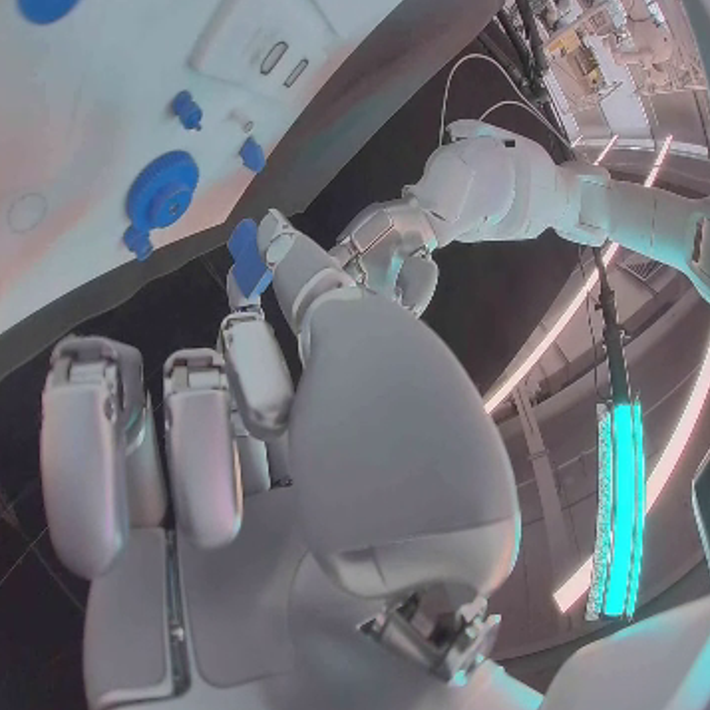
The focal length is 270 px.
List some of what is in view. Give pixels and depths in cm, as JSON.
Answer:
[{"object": "gear", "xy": [164, 187], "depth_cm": 13.9}]

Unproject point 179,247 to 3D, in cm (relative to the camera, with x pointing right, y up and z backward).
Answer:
(-21.2, 10.3, -27.0)

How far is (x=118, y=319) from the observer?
0.520 meters

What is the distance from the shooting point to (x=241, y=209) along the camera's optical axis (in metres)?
0.341

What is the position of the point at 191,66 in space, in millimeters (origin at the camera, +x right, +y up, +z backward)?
(-84, 124, -91)

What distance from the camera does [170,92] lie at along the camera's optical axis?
0.311 ft

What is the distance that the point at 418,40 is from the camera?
268 mm

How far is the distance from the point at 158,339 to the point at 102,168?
676 mm

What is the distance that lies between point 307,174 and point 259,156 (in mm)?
274

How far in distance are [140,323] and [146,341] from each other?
4.4 centimetres

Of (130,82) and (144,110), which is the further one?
(144,110)

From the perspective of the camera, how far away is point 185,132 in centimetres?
13.1

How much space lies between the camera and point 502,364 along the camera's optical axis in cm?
123.0

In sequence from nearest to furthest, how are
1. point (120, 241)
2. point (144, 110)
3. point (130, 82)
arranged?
point (130, 82), point (144, 110), point (120, 241)

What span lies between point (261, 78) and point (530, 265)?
1.331m

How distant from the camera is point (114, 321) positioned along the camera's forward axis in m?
0.509

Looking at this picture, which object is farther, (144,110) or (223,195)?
(223,195)

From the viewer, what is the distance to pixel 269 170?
0.308 metres
